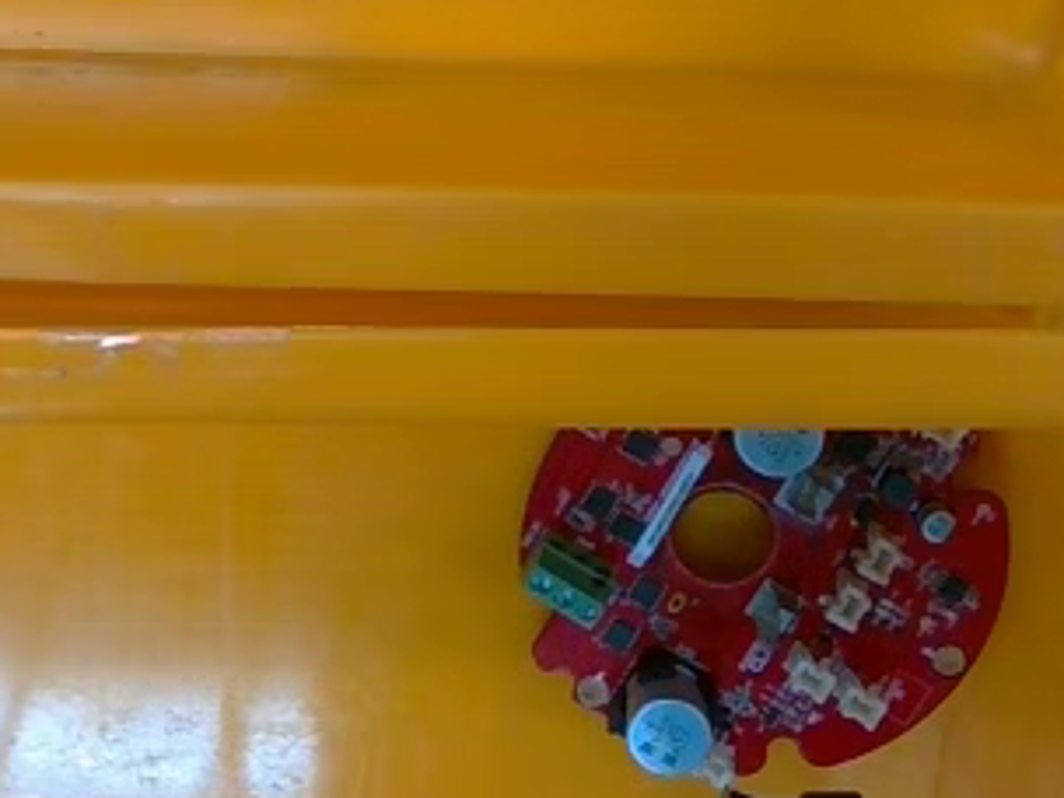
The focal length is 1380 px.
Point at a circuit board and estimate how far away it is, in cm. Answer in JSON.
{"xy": [862, 589], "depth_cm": 25.8}
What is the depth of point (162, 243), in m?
0.19
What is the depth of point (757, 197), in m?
0.19
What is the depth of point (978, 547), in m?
0.26
